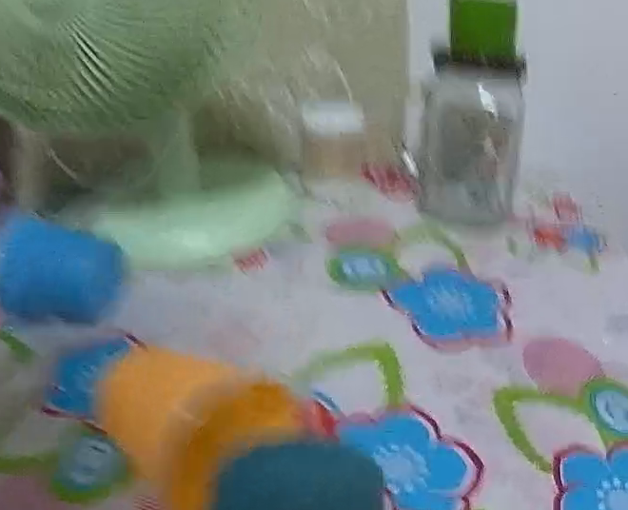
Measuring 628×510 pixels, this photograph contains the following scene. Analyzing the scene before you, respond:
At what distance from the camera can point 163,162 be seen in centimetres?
45.6

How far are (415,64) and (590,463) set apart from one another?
1.321ft

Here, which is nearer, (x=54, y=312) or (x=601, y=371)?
(x=601, y=371)

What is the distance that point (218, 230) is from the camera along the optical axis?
43.8 centimetres

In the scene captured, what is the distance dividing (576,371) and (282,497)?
22.2 cm

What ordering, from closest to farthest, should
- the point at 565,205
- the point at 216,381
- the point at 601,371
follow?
the point at 216,381 → the point at 601,371 → the point at 565,205

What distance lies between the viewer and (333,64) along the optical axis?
53.6cm

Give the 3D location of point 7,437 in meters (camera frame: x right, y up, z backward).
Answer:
(-0.169, -0.094, -0.279)

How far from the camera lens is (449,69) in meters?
0.42

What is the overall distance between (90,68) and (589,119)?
49.3cm

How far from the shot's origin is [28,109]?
1.136 ft

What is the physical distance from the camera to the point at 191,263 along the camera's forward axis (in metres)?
0.42

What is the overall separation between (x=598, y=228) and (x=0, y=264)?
47.6 centimetres

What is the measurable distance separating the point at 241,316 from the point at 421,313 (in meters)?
0.12

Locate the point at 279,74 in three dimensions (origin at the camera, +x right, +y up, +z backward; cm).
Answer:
(-2.9, 17.3, -53.9)

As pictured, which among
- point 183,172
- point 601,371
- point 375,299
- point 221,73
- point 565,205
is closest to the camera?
point 601,371

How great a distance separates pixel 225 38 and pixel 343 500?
0.27m

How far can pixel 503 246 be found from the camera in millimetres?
447

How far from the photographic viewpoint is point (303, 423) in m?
0.28

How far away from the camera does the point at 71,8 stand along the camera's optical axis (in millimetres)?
288

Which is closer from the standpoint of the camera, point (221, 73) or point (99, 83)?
point (99, 83)

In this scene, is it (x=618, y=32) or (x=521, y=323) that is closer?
(x=521, y=323)

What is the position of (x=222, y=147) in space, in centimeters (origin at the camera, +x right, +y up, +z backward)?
(-8.7, 10.9, -56.8)
